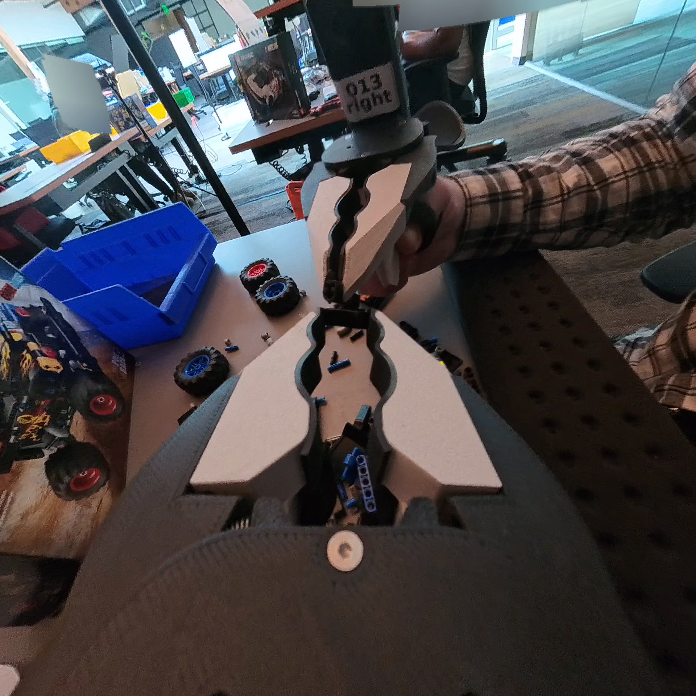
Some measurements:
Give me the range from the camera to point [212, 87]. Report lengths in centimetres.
about 464.9 cm

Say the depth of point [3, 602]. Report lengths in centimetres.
about 19.3 cm

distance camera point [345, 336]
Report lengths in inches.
about 12.8 in

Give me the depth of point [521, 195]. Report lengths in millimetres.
about 261 mm

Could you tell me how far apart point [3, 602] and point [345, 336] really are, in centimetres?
about 31.8 cm

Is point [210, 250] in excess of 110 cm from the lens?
no

